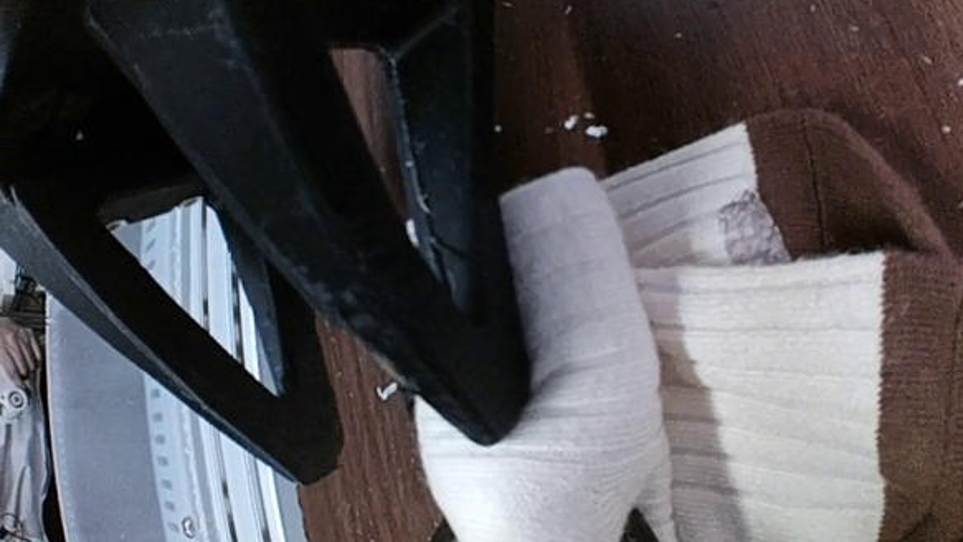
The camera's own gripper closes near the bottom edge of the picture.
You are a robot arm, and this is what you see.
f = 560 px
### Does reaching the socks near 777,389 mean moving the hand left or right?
right

